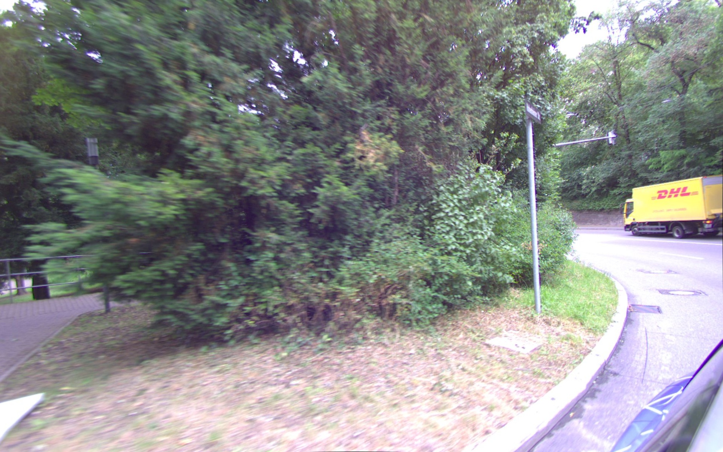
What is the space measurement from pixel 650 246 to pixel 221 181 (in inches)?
897

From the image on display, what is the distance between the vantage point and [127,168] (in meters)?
4.02

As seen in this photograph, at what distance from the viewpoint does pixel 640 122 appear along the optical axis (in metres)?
30.7

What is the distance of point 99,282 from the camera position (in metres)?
3.43

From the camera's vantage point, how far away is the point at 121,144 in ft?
15.5

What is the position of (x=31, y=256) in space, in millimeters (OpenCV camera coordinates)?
(-2754, 287, 3167)

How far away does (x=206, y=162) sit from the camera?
11.0 feet

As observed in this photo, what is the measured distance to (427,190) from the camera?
5.73m

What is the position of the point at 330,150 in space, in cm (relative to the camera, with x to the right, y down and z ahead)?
(-30, -80, 434)

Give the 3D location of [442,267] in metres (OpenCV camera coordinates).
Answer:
(1.11, 0.58, 4.87)

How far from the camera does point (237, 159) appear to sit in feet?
11.3

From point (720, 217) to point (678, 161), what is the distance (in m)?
12.6

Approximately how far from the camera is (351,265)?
14.2 ft

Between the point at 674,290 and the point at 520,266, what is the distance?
15.6ft

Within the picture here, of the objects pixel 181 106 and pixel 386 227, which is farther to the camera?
pixel 386 227

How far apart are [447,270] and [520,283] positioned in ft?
10.2

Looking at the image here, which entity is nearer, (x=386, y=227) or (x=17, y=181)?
(x=386, y=227)

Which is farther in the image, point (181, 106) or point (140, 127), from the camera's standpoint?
point (140, 127)

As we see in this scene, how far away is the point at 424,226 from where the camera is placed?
575 centimetres

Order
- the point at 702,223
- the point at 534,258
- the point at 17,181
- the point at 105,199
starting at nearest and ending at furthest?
1. the point at 105,199
2. the point at 534,258
3. the point at 17,181
4. the point at 702,223

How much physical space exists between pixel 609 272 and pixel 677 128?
31.4 m

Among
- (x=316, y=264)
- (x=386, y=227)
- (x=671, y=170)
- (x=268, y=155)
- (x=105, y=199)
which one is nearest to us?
(x=105, y=199)

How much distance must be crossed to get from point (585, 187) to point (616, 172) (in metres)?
4.81
